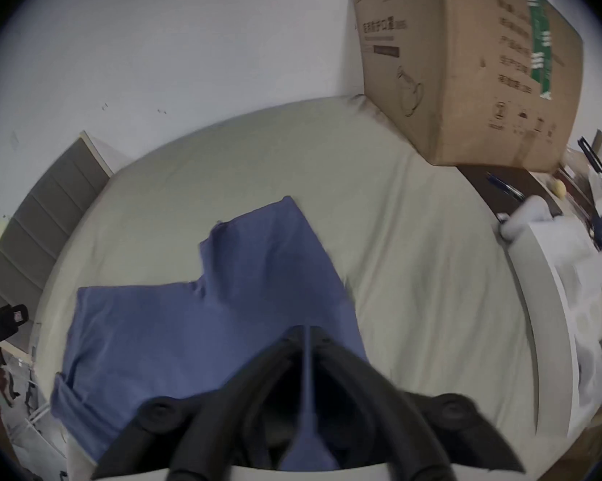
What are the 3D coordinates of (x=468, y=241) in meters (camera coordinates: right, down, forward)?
(0.239, 0.001, 0.231)

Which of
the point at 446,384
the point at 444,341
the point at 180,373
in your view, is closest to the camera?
the point at 446,384

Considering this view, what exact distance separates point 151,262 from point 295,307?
0.959 ft

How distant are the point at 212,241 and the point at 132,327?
19.7cm

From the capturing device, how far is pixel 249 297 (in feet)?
0.806

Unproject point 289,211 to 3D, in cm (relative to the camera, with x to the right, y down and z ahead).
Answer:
(-1.8, -4.5, 32.1)

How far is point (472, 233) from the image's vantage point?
0.237 meters

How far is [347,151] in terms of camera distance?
1.359 ft

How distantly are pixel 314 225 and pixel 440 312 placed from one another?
0.203 meters

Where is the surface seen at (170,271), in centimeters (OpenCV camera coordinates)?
(-21.8, 5.1, 29.9)

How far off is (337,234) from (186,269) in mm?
240

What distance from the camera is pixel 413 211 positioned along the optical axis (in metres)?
0.279

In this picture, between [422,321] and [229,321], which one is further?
[229,321]

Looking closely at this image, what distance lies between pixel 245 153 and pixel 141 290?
402 mm

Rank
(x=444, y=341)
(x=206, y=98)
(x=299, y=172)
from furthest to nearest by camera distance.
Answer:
(x=206, y=98), (x=299, y=172), (x=444, y=341)

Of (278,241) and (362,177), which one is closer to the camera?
(278,241)

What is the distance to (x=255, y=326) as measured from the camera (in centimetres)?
22.2

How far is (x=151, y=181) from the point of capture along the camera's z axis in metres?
0.562

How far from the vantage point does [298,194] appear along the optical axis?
35.1 centimetres

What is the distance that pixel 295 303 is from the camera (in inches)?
9.05

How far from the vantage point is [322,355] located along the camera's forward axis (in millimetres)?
73

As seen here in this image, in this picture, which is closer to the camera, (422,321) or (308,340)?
(308,340)

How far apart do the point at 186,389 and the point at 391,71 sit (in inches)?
30.64
